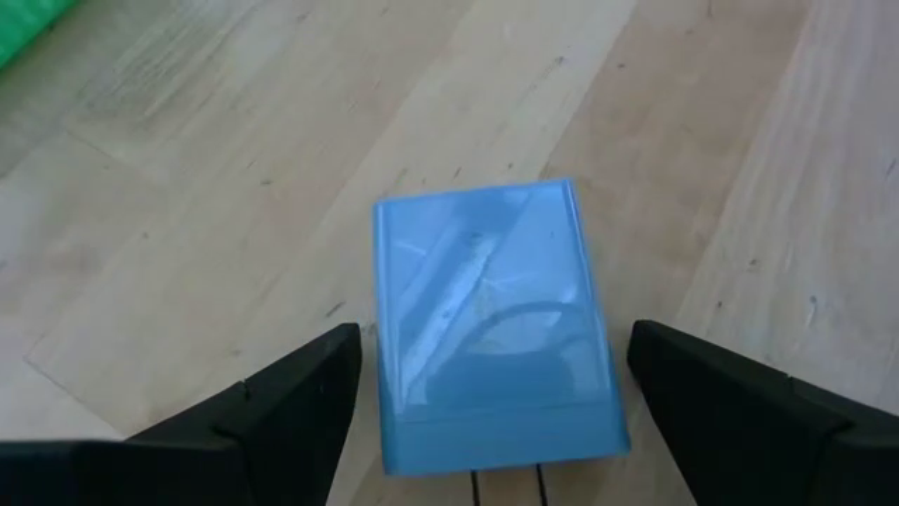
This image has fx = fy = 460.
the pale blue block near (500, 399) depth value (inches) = 3.2
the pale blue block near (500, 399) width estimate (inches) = 1.6
